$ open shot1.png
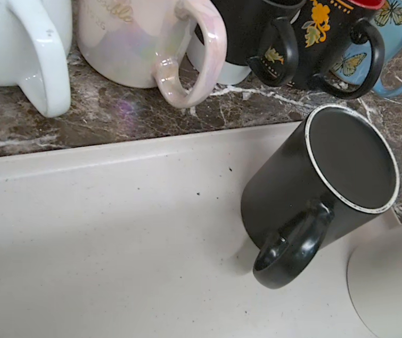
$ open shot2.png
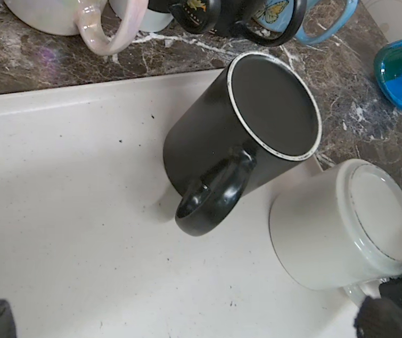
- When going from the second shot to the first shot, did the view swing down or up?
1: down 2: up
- 2
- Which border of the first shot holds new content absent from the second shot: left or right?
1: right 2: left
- 2
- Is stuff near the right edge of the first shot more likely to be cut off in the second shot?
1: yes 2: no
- 2
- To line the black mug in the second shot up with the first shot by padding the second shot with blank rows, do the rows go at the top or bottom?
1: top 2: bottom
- 1
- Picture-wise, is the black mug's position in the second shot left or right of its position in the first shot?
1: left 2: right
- 1
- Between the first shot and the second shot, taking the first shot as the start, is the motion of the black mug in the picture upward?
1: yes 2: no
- 1
